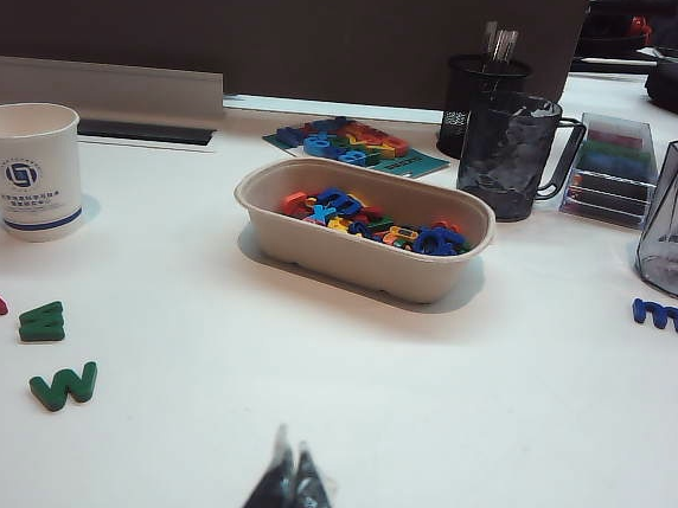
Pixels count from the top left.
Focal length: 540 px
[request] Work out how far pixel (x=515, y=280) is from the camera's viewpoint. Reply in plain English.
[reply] About 406 mm from the camera.
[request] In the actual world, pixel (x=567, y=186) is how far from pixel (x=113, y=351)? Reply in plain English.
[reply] They're about 409 mm apart.
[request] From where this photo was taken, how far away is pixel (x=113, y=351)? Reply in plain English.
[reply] Close to 314 mm.
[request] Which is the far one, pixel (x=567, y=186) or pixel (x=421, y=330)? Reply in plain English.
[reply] Looks like pixel (x=567, y=186).
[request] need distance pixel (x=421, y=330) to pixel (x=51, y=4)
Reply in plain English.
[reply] I'd say 588 mm.
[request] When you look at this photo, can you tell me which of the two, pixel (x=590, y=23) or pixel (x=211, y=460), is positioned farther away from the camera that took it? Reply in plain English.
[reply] Looks like pixel (x=590, y=23).
